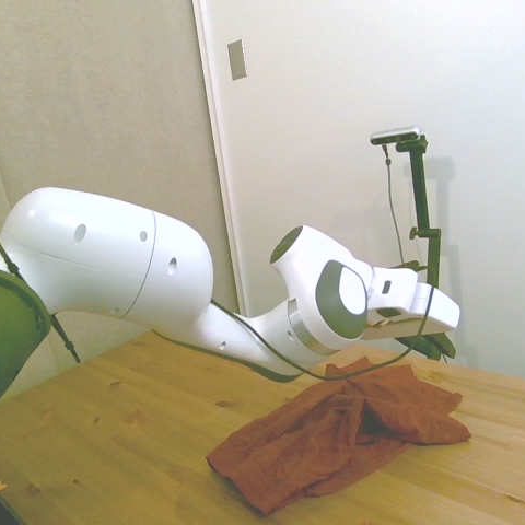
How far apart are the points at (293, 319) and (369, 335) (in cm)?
23.5
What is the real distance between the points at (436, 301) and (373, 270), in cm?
9.3
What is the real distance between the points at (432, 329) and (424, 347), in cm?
9.4
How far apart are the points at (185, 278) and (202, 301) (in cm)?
11.3
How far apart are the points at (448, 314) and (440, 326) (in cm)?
2.7
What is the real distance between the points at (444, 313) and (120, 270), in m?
0.415
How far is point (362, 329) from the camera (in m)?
0.698
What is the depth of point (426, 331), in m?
0.620
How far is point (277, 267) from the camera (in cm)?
56.9
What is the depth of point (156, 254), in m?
0.433
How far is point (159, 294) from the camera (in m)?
0.446
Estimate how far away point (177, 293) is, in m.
0.463
